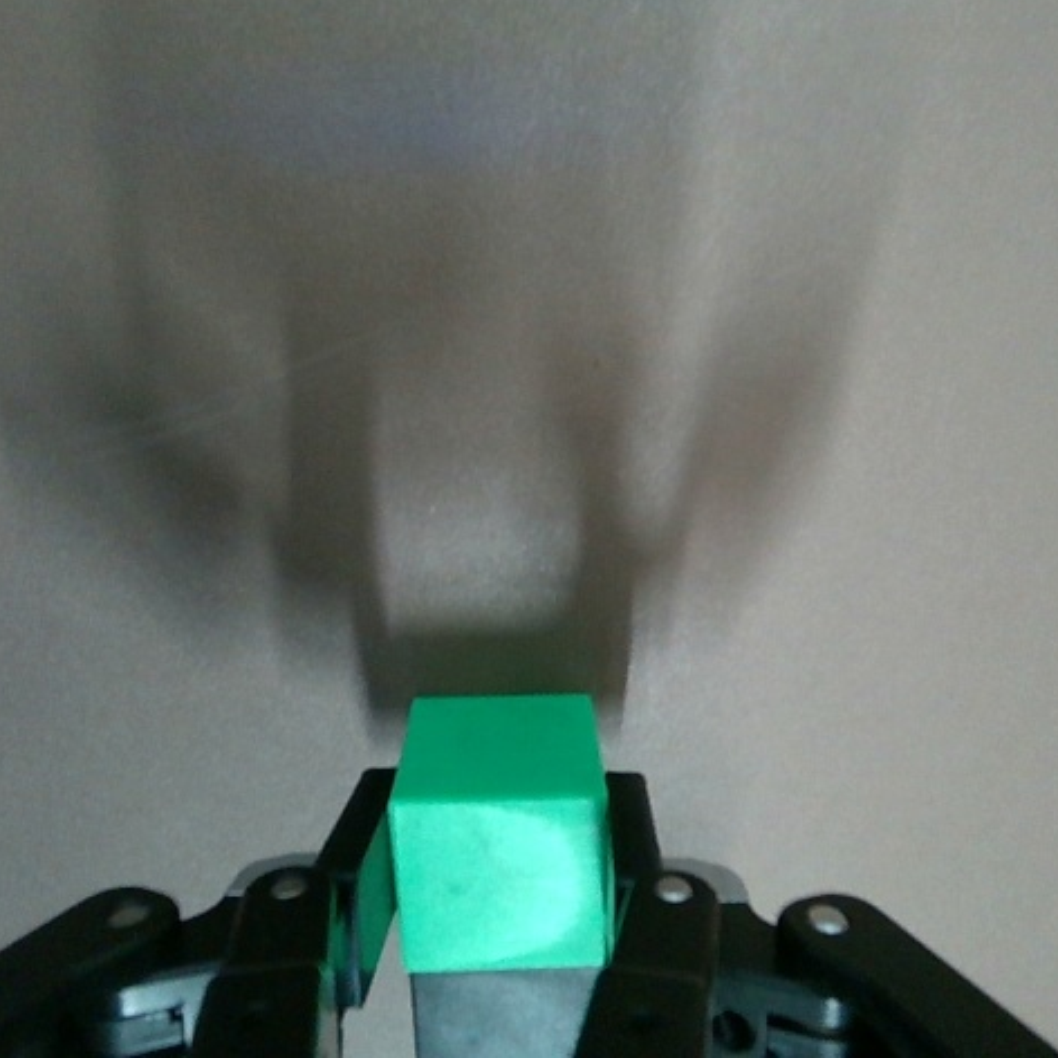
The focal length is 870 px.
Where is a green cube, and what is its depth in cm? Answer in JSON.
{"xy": [498, 790], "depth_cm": 13.9}
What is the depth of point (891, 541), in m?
0.16
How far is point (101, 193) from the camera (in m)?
0.13
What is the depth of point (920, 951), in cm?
10.3
